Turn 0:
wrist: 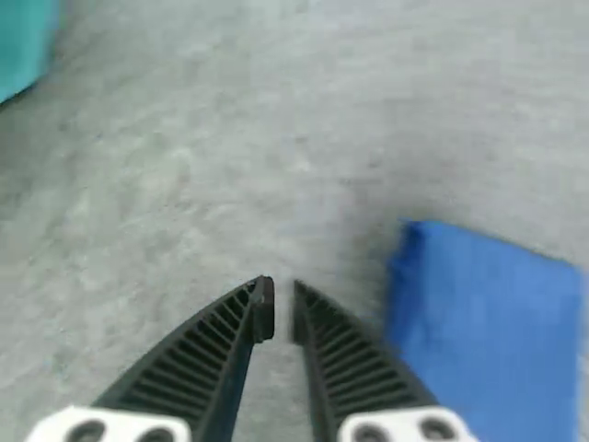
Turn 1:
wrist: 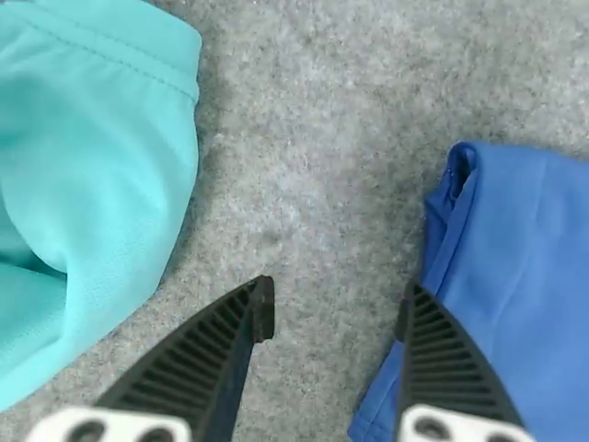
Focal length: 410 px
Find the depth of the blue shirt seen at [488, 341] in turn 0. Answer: 25.4 centimeters
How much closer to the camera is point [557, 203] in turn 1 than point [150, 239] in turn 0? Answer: 4.0 centimeters
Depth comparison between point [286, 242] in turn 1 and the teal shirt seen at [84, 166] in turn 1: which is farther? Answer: Point [286, 242] in turn 1
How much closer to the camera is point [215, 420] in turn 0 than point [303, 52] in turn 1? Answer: 11.2 centimeters
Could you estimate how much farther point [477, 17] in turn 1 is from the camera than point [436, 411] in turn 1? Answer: 12.5 centimeters
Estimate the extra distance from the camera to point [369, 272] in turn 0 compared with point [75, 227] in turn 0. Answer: 3.9 centimeters
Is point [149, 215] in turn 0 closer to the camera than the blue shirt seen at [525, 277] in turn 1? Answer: Nope
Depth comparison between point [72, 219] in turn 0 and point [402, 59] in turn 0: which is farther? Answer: Point [402, 59] in turn 0
